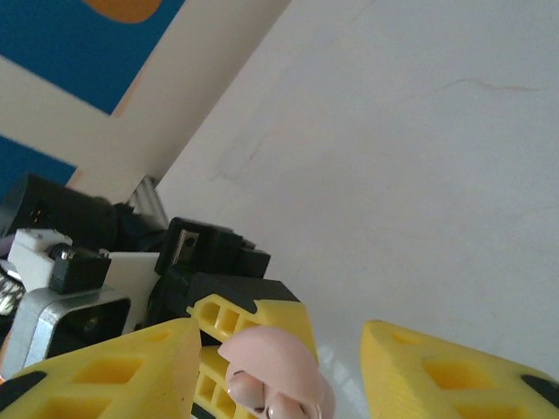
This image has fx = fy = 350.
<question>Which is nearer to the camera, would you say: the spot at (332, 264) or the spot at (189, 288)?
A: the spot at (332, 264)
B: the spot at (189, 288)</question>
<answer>B</answer>
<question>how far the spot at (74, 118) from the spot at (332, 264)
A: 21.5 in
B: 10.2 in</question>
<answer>A</answer>
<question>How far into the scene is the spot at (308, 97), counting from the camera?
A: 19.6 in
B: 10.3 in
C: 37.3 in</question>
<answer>A</answer>
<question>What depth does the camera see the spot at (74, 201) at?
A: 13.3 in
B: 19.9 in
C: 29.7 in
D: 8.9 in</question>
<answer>D</answer>
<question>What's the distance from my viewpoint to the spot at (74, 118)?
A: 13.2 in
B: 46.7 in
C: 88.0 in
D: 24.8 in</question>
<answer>D</answer>
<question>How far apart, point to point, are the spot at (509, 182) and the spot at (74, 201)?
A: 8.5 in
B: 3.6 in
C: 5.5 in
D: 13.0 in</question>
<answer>D</answer>
